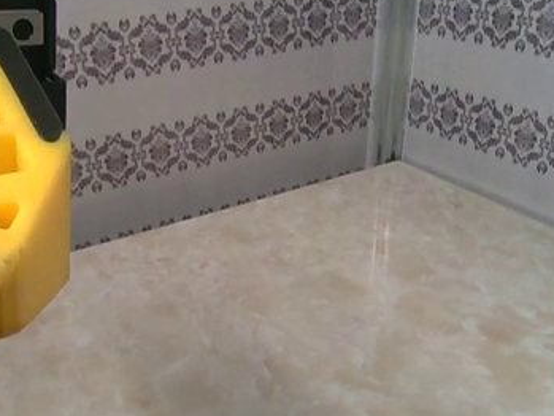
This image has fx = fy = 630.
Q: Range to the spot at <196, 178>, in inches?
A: Estimated at 33.2 inches.
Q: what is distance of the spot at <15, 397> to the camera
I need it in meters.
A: I'd estimate 0.482 meters.
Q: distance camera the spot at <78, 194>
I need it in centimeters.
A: The depth is 75.5 centimeters.
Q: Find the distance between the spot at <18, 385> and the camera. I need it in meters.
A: 0.496 meters from the camera.
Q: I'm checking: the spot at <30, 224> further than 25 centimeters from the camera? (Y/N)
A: N
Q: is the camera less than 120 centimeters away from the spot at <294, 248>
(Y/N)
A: Y
